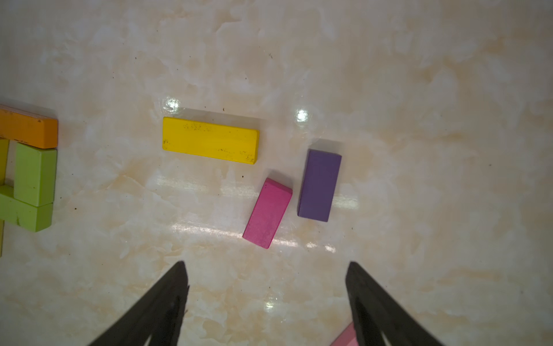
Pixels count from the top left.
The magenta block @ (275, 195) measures 1.1 inches across.
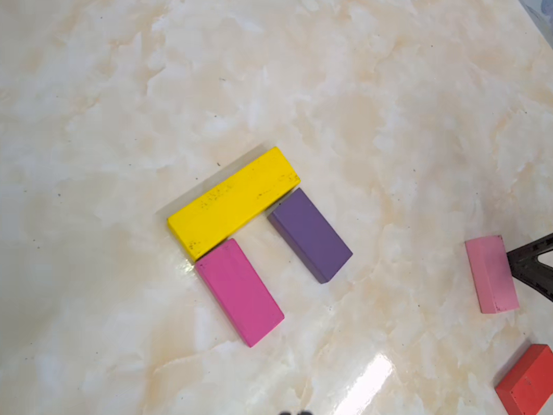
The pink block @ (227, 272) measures 1.1 inches across.
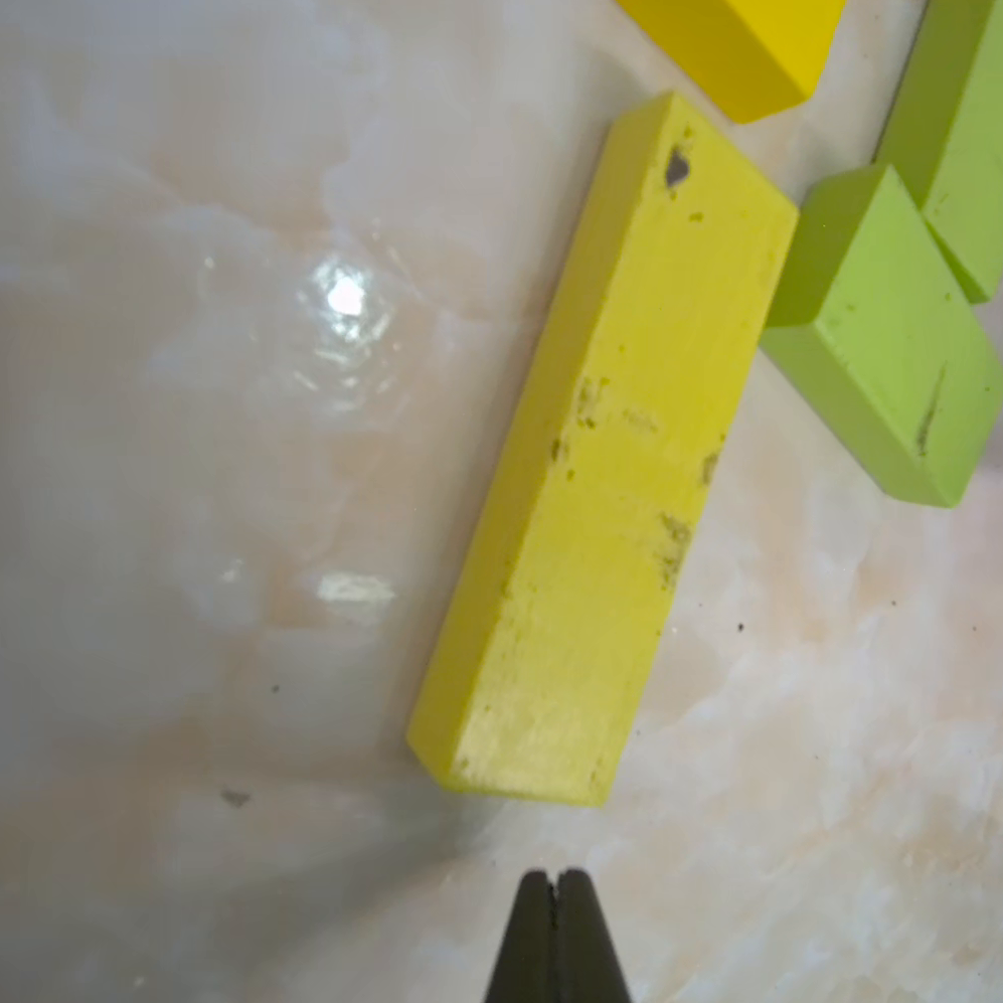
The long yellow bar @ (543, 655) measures 1.1 inches across.
